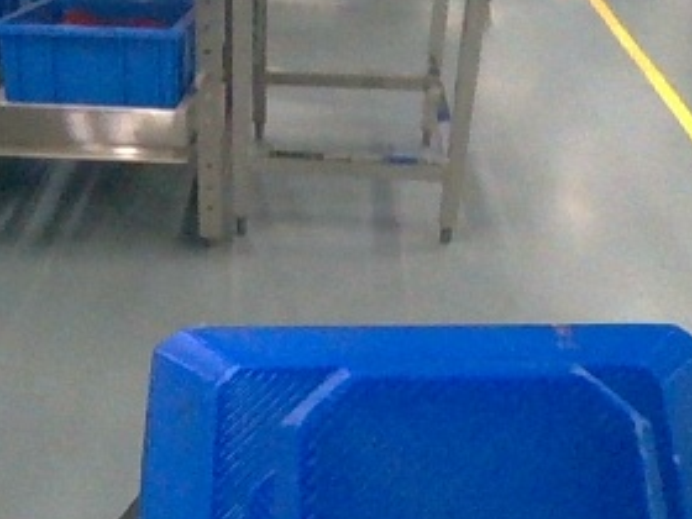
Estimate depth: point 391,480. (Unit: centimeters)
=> 6.7
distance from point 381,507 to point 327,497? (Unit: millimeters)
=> 4
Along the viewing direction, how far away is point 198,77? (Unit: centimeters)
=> 201.5
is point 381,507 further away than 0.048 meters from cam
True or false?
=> True
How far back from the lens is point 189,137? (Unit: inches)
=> 77.2
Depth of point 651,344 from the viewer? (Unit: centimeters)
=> 7.4
